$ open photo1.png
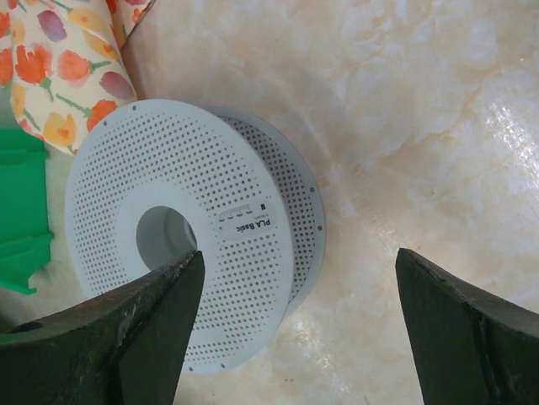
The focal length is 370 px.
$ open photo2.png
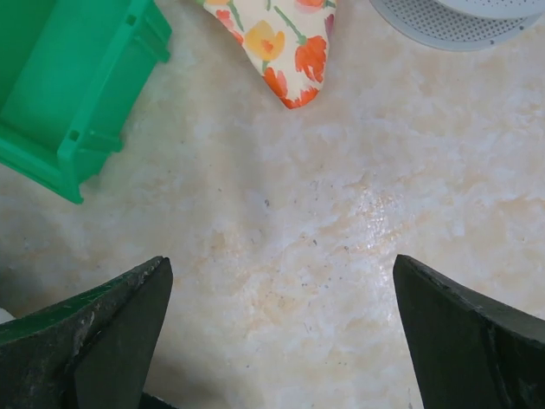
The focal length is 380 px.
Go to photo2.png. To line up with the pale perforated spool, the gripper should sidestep right.
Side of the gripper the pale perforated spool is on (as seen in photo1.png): left
